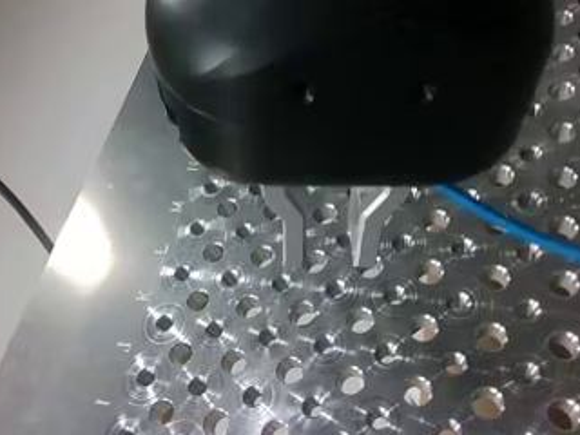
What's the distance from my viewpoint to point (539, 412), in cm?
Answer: About 15.5 centimetres.
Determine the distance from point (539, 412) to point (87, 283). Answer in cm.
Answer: About 16.5 centimetres.
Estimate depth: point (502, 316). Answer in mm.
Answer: About 172 millimetres.
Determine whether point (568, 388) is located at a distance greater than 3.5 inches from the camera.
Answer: Yes.
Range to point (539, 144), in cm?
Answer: About 20.1 centimetres.
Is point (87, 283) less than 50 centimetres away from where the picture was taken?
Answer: Yes.
